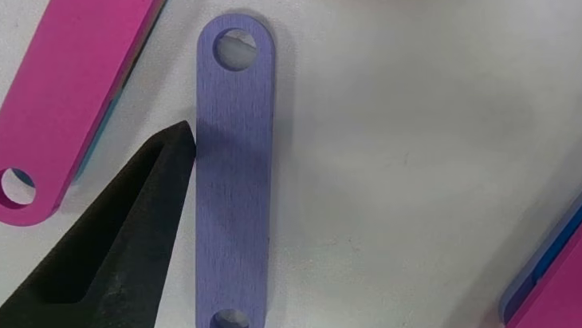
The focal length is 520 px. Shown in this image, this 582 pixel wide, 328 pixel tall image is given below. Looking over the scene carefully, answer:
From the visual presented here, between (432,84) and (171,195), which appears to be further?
(432,84)

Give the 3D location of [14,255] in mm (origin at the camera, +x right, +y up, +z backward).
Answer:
(-71, -24, -144)

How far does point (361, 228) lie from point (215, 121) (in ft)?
0.16

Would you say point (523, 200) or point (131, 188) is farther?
point (523, 200)

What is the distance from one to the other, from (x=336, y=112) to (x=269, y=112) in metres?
0.02

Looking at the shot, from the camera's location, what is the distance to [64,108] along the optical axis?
0.12 metres

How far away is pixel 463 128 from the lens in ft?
0.43

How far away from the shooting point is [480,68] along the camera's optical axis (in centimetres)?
12.9

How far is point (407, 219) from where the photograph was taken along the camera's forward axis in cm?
13.8

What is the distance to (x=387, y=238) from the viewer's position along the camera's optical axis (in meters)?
0.14

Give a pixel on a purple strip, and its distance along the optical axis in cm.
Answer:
[234, 182], 13.0 cm

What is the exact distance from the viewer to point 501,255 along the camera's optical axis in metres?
0.14

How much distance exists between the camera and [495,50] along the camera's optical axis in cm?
12.8

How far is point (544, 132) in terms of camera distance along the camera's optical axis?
13.2 cm

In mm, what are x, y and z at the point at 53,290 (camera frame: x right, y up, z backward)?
(-35, -19, -81)

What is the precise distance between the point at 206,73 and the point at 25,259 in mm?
70

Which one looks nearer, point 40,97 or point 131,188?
point 131,188

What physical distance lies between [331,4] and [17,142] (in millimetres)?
80
